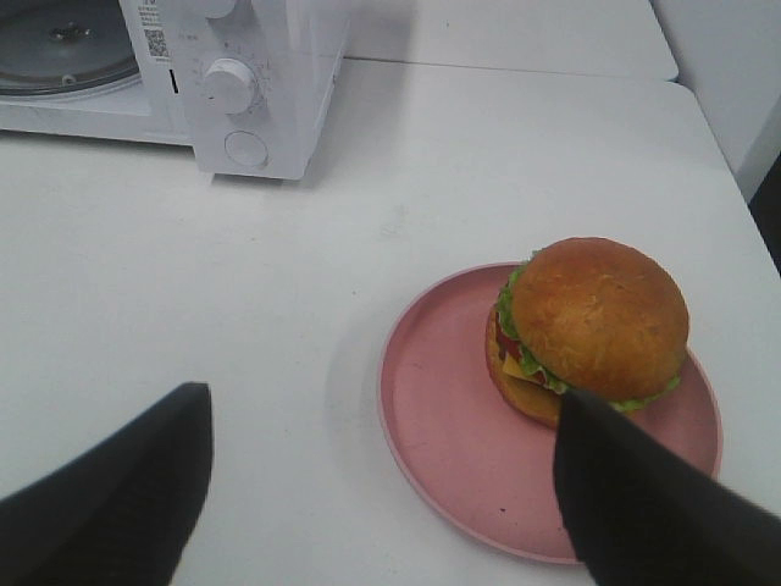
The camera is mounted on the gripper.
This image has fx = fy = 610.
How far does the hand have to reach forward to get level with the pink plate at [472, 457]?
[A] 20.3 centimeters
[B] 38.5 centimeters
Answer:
[A] 20.3 centimeters
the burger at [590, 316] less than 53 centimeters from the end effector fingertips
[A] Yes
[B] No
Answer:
[A] Yes
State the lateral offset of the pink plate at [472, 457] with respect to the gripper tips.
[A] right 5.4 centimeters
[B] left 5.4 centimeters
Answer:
[A] right 5.4 centimeters
